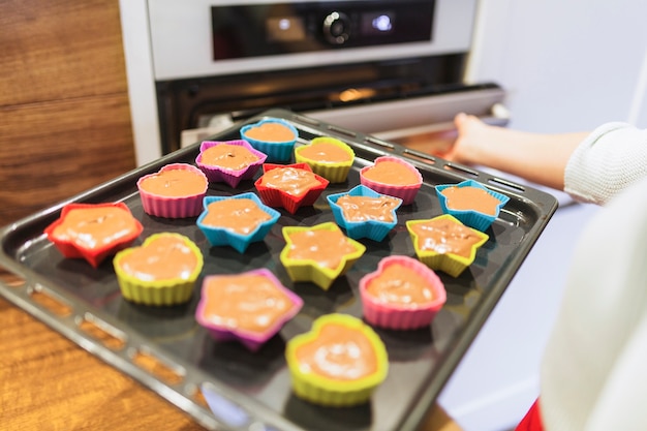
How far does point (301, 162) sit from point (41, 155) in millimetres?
384

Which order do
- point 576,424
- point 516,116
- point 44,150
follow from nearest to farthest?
point 576,424, point 44,150, point 516,116

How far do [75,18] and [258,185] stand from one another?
0.36 meters

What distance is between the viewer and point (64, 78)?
31.1 inches

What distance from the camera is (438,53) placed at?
1.10 metres

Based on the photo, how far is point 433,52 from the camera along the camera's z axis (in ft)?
3.59

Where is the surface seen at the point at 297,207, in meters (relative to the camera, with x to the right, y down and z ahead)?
(-0.03, -0.01, 0.65)

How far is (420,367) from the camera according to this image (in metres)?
0.47

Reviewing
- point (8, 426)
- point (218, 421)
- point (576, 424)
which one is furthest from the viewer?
point (8, 426)

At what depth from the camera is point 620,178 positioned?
712 mm

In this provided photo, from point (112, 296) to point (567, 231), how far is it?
0.91 meters

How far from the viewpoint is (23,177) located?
2.68 ft

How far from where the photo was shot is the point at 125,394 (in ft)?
2.29

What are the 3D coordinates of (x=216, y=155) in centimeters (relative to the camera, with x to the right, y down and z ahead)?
(-13, -7, 70)

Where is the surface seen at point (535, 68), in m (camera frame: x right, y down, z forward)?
(0.40, -0.27, 1.08)

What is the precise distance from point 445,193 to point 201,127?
1.37 ft

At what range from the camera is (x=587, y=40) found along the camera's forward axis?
3.29 feet

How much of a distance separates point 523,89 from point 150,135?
693 mm

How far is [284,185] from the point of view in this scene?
652 millimetres

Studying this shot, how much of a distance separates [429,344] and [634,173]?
1.25ft

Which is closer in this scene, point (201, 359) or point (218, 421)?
point (218, 421)

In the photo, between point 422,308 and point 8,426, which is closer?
point 422,308

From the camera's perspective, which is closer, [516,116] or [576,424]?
[576,424]
